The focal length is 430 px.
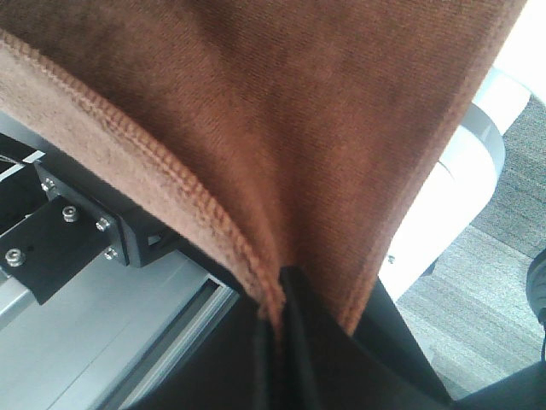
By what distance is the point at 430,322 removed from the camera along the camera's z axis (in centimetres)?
151.1

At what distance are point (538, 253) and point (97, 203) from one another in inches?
46.11

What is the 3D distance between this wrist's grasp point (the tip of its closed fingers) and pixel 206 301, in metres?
0.310

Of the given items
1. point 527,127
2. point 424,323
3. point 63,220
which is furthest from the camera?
point 424,323

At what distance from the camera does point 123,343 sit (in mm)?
375

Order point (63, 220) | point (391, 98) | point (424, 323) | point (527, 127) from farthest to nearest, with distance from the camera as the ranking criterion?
point (424, 323) > point (527, 127) > point (63, 220) > point (391, 98)

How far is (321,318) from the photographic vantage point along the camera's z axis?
0.089 meters

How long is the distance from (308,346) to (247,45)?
118 millimetres

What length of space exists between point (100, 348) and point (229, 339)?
0.336 meters

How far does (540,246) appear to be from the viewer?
3.641ft

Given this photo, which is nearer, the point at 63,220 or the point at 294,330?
the point at 294,330

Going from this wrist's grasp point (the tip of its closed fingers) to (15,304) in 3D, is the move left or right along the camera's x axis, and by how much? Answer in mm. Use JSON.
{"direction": "left", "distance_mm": 160}

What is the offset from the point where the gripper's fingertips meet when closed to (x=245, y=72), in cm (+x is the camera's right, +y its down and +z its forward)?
(-1.1, -7.6, 4.1)

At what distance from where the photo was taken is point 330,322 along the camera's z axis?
8.8 centimetres

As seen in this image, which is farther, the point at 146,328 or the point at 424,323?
the point at 424,323

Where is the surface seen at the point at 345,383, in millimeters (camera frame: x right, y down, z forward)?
(11, 30, 67)

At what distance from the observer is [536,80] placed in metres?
0.127

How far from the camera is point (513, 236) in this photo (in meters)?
1.135

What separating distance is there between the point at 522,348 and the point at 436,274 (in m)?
0.357

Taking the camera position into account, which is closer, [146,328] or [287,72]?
[287,72]

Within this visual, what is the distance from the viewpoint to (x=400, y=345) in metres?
0.281

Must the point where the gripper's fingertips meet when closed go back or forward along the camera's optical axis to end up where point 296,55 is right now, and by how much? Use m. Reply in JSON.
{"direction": "forward", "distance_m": 0.036}

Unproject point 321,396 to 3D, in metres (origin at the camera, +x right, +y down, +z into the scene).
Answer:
(0.007, 0.030, 0.062)

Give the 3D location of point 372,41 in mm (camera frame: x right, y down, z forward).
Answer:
(35, -52, 150)

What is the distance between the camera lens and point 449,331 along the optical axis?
1491mm

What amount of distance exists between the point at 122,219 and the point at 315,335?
0.233 meters

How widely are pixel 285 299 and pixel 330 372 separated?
0.096 feet
